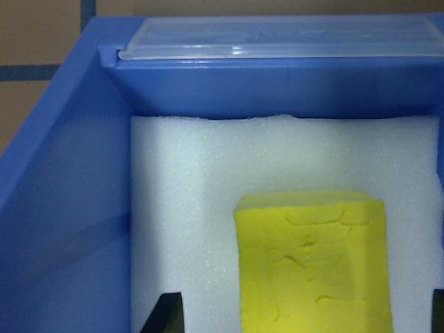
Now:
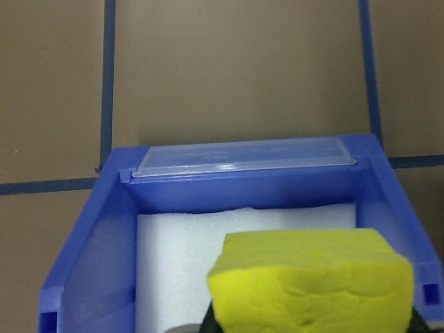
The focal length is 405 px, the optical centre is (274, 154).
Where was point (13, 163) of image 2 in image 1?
out of view
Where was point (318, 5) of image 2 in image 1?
out of view
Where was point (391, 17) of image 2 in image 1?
out of view
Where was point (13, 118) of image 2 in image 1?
out of view
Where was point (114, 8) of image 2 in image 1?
out of view
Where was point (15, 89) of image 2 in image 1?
out of view
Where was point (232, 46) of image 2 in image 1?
out of view
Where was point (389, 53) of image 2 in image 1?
out of view
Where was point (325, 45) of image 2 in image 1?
out of view
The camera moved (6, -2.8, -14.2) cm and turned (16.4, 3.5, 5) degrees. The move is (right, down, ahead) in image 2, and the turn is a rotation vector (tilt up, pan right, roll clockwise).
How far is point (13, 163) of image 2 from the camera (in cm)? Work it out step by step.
In image 1: out of view, so can't triangulate
Depth ~ 36.3 cm
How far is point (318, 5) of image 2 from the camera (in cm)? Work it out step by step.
In image 1: out of view, so can't triangulate
Depth ~ 40.4 cm
